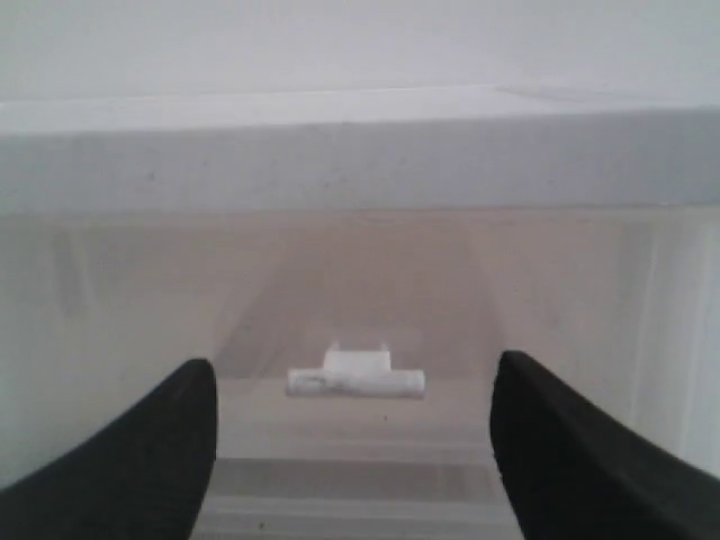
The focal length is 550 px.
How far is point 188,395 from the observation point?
0.10 metres

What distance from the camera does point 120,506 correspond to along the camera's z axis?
0.07 metres

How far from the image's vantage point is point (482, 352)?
0.14 meters

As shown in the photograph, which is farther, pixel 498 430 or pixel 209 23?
pixel 209 23

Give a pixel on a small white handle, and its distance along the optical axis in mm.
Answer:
[356, 380], 121 mm

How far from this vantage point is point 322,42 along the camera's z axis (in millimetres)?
344

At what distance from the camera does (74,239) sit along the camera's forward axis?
129 mm

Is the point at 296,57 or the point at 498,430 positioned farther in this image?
the point at 296,57

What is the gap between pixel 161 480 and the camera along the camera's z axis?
3.21 inches

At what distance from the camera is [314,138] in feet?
0.35

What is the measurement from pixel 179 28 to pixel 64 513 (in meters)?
0.34

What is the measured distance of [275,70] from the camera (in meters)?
0.35

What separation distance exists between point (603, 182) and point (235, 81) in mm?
299

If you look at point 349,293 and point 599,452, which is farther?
point 349,293

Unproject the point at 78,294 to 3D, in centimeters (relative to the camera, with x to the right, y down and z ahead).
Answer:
(-6.7, 1.1, 13.3)

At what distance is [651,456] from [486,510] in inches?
2.73

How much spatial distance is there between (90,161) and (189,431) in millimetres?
57

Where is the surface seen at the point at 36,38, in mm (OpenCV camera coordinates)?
(-209, -135, 363)
